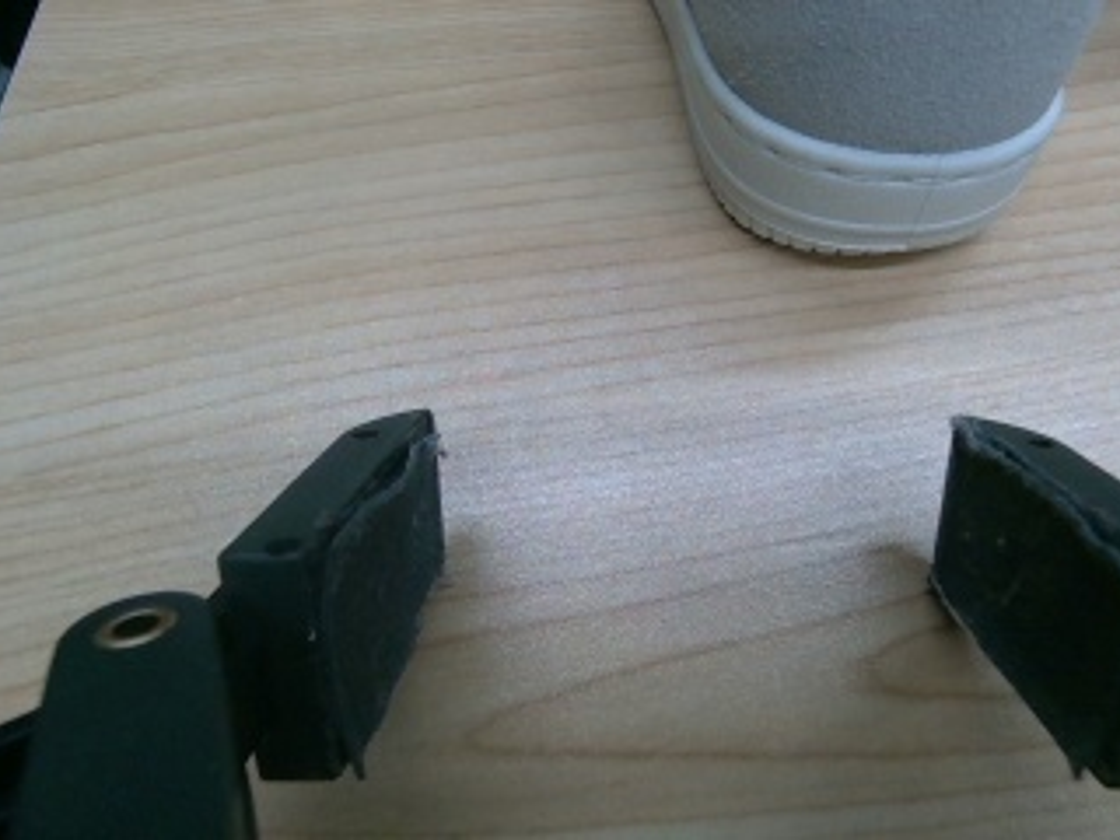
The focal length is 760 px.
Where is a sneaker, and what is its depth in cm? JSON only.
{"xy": [873, 106], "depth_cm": 10.8}
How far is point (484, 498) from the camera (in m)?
0.110
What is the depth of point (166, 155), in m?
0.145
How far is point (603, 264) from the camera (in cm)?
13.2
